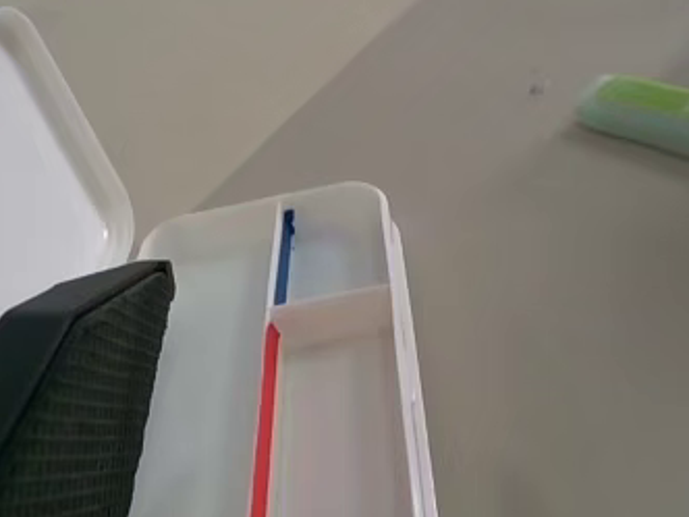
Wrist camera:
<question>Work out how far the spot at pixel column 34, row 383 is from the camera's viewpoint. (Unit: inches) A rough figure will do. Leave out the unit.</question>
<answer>3</answer>
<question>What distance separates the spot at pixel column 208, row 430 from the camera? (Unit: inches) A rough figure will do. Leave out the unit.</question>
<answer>9</answer>
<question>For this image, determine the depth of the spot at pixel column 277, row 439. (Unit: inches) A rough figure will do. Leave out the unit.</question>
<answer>9</answer>
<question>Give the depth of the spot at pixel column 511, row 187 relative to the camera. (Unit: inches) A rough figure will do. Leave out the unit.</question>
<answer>12</answer>
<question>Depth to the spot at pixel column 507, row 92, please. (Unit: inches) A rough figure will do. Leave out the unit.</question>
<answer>14</answer>
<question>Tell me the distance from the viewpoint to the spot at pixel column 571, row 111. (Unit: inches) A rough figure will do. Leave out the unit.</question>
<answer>13</answer>
